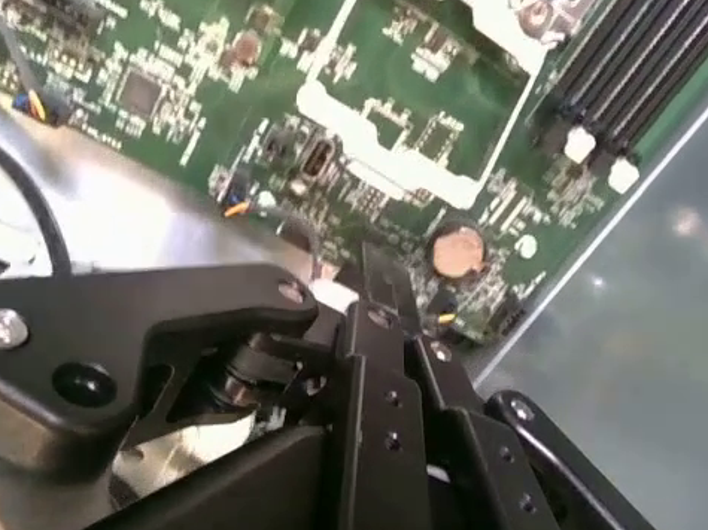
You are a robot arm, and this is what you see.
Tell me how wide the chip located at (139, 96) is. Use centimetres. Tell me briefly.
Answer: Edge to edge, the chip located at (139, 96) spans 1 centimetre.
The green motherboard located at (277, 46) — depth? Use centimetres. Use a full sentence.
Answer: From the lens, the green motherboard located at (277, 46) is about 19 centimetres away.
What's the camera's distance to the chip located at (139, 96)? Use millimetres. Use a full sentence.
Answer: The range from the camera to the chip located at (139, 96) is 189 millimetres.
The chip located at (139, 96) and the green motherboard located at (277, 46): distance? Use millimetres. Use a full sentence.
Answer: A straight line from the chip located at (139, 96) to the green motherboard located at (277, 46) would be 48 millimetres long.
